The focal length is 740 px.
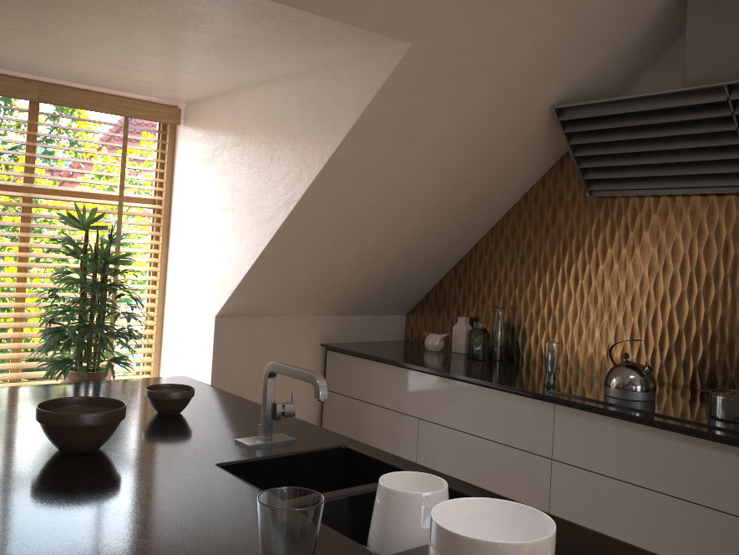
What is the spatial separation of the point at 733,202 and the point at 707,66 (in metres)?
0.57

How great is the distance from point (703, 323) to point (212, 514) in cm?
232

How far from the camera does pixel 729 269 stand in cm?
295

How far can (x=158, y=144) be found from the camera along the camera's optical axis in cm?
411

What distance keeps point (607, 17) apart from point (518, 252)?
1317mm

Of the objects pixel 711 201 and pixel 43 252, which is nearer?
pixel 711 201

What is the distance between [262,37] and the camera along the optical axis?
2.63 meters

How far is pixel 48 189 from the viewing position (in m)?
3.65

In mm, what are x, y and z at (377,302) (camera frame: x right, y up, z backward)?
(43, -137, -4186)

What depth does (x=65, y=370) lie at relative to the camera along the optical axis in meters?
3.29

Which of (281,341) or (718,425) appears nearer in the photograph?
(718,425)

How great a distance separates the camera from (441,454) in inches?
132

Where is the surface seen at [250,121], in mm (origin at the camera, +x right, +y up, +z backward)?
(-564, 736, -3470)

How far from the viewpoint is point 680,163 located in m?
3.00

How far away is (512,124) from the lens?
3226mm

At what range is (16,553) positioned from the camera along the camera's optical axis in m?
1.24

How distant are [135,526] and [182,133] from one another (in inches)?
118

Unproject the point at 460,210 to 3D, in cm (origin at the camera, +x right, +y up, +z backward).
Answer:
(46, 34, -368)

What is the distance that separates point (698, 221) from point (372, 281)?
165cm

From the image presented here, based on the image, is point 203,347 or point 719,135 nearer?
point 719,135

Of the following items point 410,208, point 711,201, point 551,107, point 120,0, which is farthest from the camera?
point 410,208

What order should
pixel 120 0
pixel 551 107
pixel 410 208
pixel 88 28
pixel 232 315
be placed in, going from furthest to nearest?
1. pixel 232 315
2. pixel 410 208
3. pixel 551 107
4. pixel 88 28
5. pixel 120 0

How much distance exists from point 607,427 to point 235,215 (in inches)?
75.8
